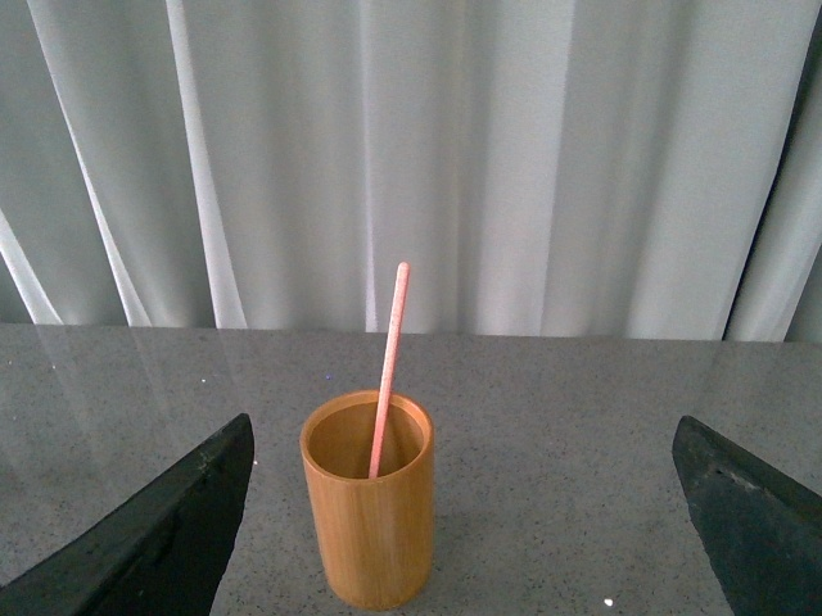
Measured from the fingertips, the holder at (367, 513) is 21.8 centimeters away.
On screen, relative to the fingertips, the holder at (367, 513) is lower.
